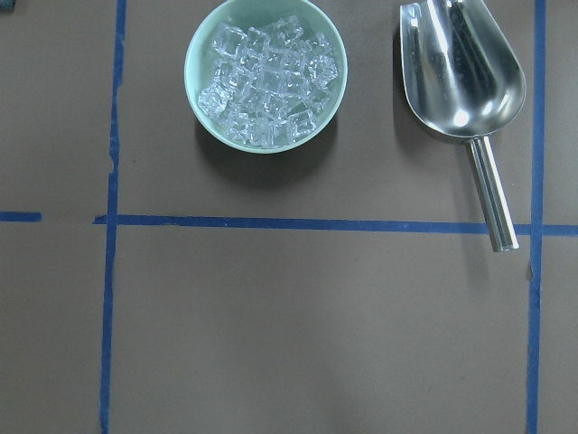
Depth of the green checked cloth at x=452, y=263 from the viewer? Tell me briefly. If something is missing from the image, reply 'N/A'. N/A
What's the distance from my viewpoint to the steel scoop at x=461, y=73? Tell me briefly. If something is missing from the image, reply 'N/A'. The steel scoop at x=461, y=73 appears at a camera distance of 37.0 centimeters.
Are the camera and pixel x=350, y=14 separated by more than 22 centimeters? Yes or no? Yes.
